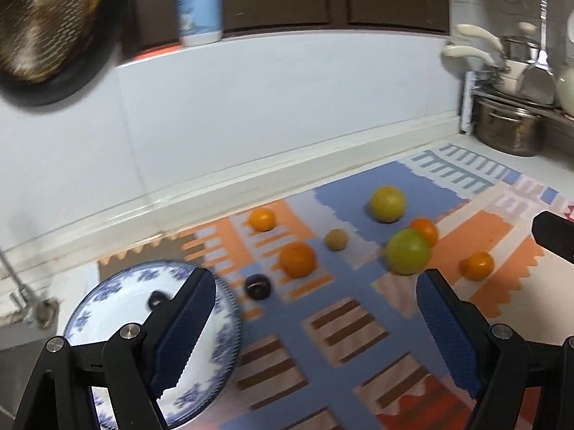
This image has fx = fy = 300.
The yellow-green fruit at [388, 204] has a width of five centimetres.
Of the pair the green fruit at [408, 252] and the small brown fruit at [336, 240], the one farther out is the small brown fruit.
Straight-line distance, the green fruit at [408, 252] to the patterned mat at [319, 371]: fifteen centimetres.
Given the yellow-green fruit at [388, 204] and the blue-and-white plate at [219, 347], the farther one from the lens is the yellow-green fruit.
Of the pair the patterned mat at [319, 371] and the dark fruit at [257, 287], the one farther out is the dark fruit.
